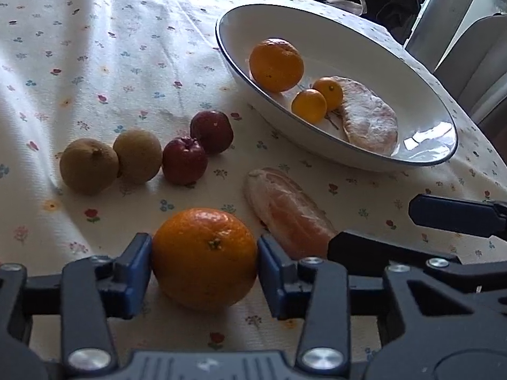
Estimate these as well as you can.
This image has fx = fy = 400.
For the red fruit seen at x=185, y=159, the stationary target, which direction must the white plate seen at x=331, y=48 be moved horizontally in the image?
left
If a person carried the red fruit seen at x=185, y=159 to the white plate seen at x=331, y=48, would they be moving it farther from the camera or closer to the camera?
farther
To get the white plate seen at x=331, y=48 to the red fruit seen at x=185, y=159, which way does it have to go in the frame: down or up?
down
Is the red fruit seen at x=185, y=159 more than 6cm wide?
no
